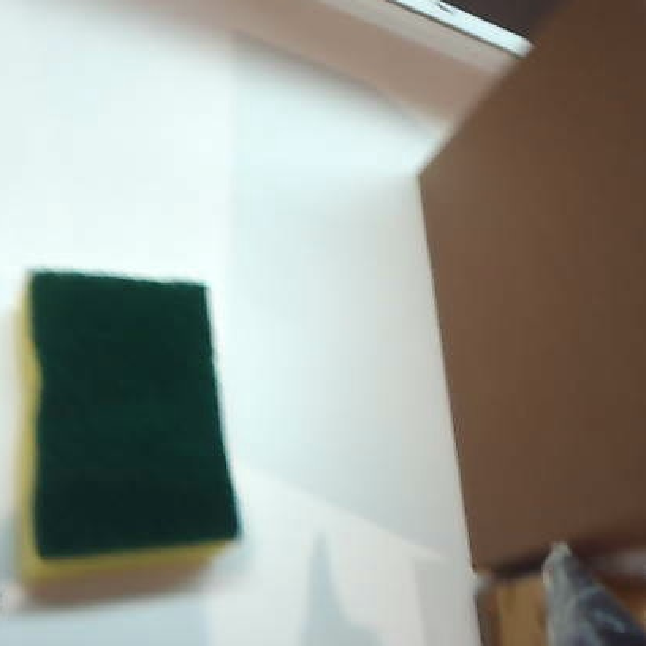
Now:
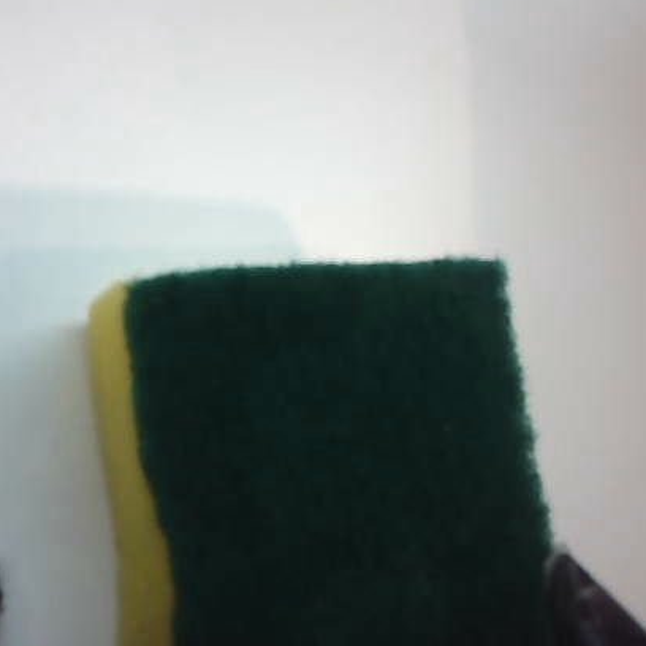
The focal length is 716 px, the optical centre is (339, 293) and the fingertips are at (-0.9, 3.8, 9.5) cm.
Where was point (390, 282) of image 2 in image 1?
[150, 287]
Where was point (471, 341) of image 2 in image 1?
[188, 315]
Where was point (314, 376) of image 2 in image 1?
[110, 318]
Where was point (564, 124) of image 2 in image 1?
[291, 246]
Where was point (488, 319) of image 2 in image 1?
[198, 307]
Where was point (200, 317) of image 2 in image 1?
[59, 288]
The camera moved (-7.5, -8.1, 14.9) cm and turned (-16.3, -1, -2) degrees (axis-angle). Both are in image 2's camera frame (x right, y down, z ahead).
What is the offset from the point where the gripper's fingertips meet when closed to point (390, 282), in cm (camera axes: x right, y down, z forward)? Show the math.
Same point in image 1: (150, 287)
Lens distortion: small
Corrected for the turn = (150, 287) rotated by (16.3, 1, 2) degrees = (159, 71)
Parallax in x = 159 - 390 = -231 px
Pixels from centre = 159 - 339 = -180 px
Depth = (focal length * move right - pixels from centre * move ahead) / parallax = (716 * (-7.5) - (-180) * 14.9) / (-231) = (-5370 - (-2682)) / (-231) = -2688 / (-231) = 11.6 cm
Right of the camera = (x - centre x) * depth / focal length = (390 - 339) * 11.6 / 716 = 0.8 cm
Down from the camera = (y - centre y) * depth / focal length = (282 - 293) * 11.6 / 716 = -0.2 cm
Offset = (right, down, depth) - fingertips = (0.8, -0.2, 11.6) - (-0.9, 3.8, 9.5) = (1.7, -4.0, 2.1) cm
Is that point where the fingertips would close? no
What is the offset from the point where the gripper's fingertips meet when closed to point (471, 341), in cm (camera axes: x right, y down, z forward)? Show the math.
Same point in image 1: (188, 315)
Lens distortion: small
Corrected for the turn = (188, 315) rotated by (16.3, 1, 2) degrees = (199, 102)
Parallax in x = 199 - 471 = -272 px
Pixels from centre = 199 - 339 = -140 px
Depth = (focal length * move right - pixels from centre * move ahead) / parallax = (716 * (-7.5) - (-140) * 14.9) / (-272) = (-5370 - (-2086)) / (-272) = -3284 / (-272) = 12.1 cm
Right of the camera = (x - centre x) * depth / focal length = (471 - 339) * 12.1 / 716 = 2.2 cm
Down from the camera = (y - centre y) * depth / focal length = (341 - 293) * 12.1 / 716 = 0.8 cm
Offset = (right, down, depth) - fingertips = (2.2, 0.8, 12.1) - (-0.9, 3.8, 9.5) = (3.1, -3.0, 2.6) cm
Is that point where the fingertips would close? no
